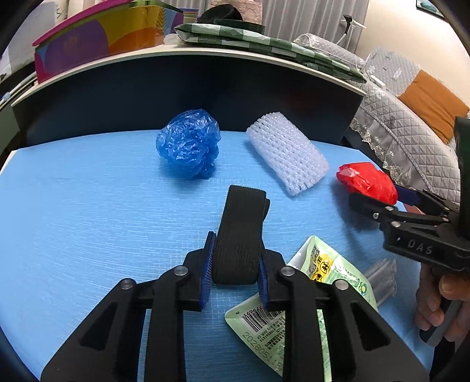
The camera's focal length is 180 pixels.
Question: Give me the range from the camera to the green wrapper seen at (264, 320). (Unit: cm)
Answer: 9 cm.

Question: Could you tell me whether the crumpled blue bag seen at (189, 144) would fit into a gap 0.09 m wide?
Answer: Yes.

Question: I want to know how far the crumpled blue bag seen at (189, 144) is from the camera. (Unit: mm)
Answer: 135 mm.

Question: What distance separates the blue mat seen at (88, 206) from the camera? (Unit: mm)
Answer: 127 mm.

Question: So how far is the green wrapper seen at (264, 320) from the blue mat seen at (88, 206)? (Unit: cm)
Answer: 17 cm.

